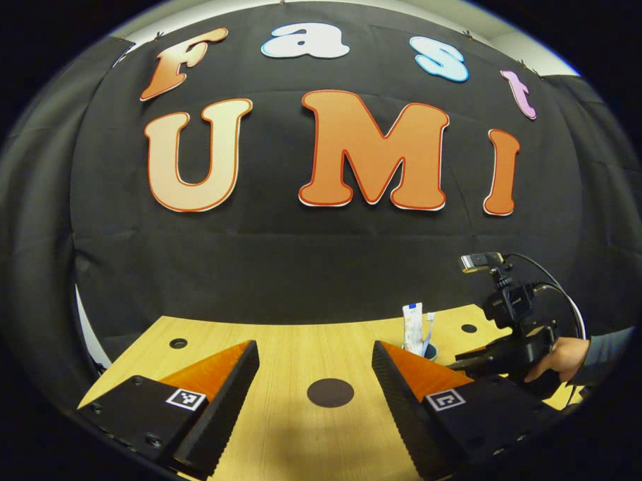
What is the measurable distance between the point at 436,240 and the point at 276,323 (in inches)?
20.30

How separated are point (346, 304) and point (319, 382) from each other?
0.859 ft

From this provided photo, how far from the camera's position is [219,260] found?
1.750 ft

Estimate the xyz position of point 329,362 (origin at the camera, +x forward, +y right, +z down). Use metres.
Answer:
(0.469, 0.023, 0.332)

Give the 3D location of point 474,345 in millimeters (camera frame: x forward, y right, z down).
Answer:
(461, 439, 332)

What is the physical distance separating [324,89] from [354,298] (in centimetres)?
60.9

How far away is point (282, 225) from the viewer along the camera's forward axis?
1.688ft

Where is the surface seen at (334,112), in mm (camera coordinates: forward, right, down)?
(424, 32, -323)

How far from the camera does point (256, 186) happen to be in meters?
0.479

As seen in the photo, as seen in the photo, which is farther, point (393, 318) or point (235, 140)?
point (393, 318)

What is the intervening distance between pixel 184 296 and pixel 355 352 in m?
0.516

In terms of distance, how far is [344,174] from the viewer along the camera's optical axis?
0.481 metres

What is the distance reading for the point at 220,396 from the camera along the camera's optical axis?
68mm

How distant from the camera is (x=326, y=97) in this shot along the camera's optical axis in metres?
0.414

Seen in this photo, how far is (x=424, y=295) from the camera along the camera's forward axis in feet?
1.970

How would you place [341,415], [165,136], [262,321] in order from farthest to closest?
[262,321] > [165,136] > [341,415]

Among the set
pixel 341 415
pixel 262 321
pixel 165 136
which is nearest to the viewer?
pixel 341 415

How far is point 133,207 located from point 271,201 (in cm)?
41.8

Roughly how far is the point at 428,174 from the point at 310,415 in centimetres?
63.5

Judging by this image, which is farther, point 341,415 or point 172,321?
point 172,321

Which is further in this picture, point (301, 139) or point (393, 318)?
point (393, 318)

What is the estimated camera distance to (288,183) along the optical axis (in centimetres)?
48.1

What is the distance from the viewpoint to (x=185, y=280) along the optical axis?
1.791 ft
